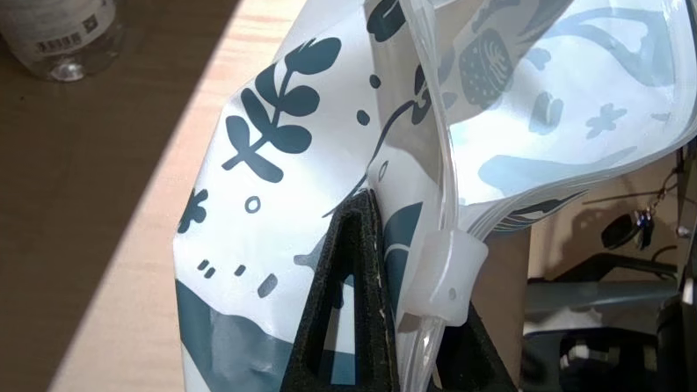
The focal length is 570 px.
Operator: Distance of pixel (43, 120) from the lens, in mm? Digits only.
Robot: 340
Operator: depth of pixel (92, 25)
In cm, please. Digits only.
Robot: 33.3
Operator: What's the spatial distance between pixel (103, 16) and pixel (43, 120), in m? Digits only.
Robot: 0.072
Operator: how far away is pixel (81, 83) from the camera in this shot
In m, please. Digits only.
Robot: 0.357
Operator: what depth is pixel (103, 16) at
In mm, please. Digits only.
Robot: 339
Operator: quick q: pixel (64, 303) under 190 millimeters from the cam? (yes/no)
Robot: No
